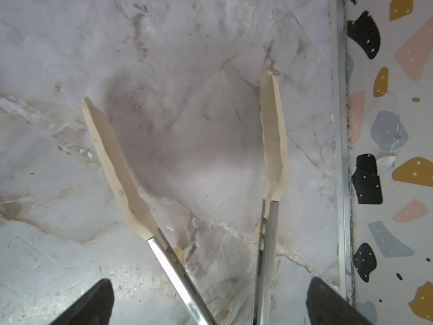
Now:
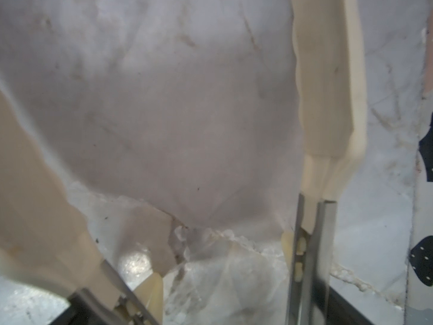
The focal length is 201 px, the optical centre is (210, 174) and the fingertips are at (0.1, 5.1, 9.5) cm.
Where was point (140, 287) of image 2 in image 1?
[174, 249]
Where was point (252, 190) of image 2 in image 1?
[237, 199]
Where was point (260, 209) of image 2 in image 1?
[242, 211]
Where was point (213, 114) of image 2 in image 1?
[217, 154]
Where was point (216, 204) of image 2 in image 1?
[216, 205]
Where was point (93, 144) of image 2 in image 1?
[152, 167]
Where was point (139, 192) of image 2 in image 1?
[174, 195]
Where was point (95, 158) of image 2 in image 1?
[152, 175]
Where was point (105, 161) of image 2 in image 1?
[157, 177]
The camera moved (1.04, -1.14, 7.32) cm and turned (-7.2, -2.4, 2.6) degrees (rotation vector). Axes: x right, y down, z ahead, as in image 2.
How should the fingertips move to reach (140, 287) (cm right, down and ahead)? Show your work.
In image 1: (174, 249)
Lens distortion: small
Corrected for the turn = (174, 249) rotated by (7.2, 2.4, -2.6) degrees = (187, 222)
Parallax in y = 222 - 287 = -65 px
Pixels from centre = 222 - 174 = 48 px
Depth = (focal length · move down - pixels from centre · move ahead) / parallax = (201 · (-1.14) - 48 · 7.32) / (-65) = (-229.14 - 351.36) / (-65) = -580.5 / (-65) = 8.9 cm
Right of the camera ≈ -3.1 cm
Down from the camera ≈ 4.7 cm
From the fingertips = (right, down, depth) - fingertips = (-3.1, 4.7, 8.9) - (0.1, 5.1, 9.5) = (-3.2, -0.4, -0.6) cm
Would the fingertips close on that exact spot? maybe
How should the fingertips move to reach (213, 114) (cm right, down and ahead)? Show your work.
In image 1: (217, 154)
Lens distortion: small
Corrected for the turn = (217, 154) rotated by (7.2, 2.4, -2.6) degrees = (224, 127)
Parallax in y = 127 - 114 = 13 px
Pixels from centre = 127 - 174 = -47 px
Depth = (focal length · move down - pixels from centre · move ahead) / parallax = (201 · (-1.14) - (-47) · 7.32) / 13 = (-229.14 - (-344.04)) / 13 = 114.9 / 13 = 8.8 cm
Right of the camera = (x - centre x) · depth / focal length = (213 - 210) · 8.8 / 201 = 0.1 cm
Down from the camera = (y - centre y) · depth / focal length = (114 - 174) · 8.8 / 201 = -2.6 cm
From the fingertips = (right, down, depth) - fingertips = (0.1, -2.6, 8.8) - (0.1, 5.1, 9.5) = (0.0, -7.7, -0.7) cm
Would the fingertips close on that exact spot? no
